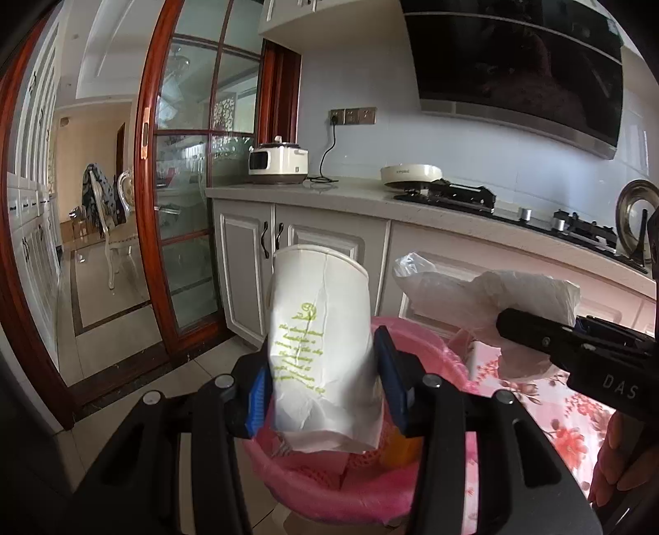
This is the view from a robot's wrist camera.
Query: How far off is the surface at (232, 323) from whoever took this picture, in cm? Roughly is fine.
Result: 116 centimeters
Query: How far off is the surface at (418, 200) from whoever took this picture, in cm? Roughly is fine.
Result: 63 centimeters
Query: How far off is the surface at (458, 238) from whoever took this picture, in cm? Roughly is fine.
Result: 50 centimeters
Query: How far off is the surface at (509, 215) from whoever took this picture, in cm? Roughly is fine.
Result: 53 centimeters
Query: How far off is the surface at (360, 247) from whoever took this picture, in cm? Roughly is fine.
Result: 65 centimeters
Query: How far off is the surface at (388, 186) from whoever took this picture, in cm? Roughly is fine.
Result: 89 centimeters
